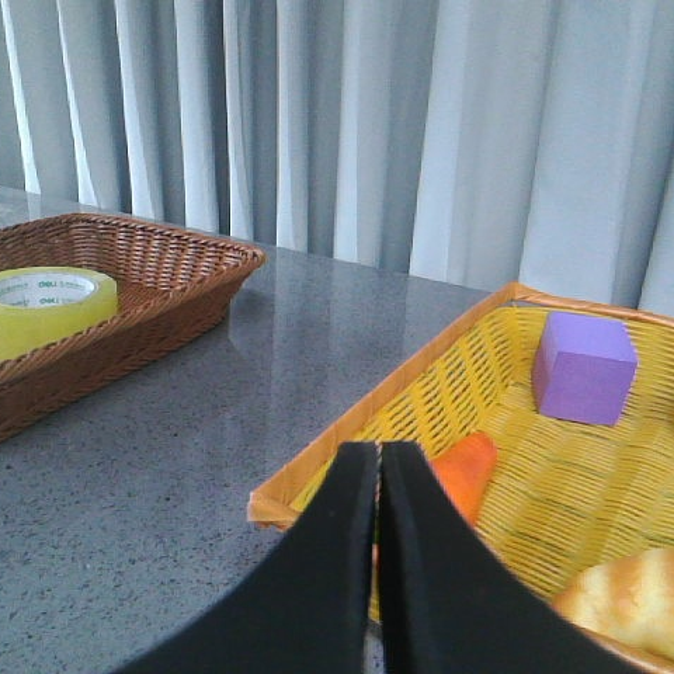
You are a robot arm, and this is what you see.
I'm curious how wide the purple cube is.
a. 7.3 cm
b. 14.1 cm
a
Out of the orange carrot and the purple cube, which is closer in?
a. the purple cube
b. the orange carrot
b
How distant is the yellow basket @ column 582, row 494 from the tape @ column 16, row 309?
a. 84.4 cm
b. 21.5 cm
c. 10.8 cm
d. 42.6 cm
d
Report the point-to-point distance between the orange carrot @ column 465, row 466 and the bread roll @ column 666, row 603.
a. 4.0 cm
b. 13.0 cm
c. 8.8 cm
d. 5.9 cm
b
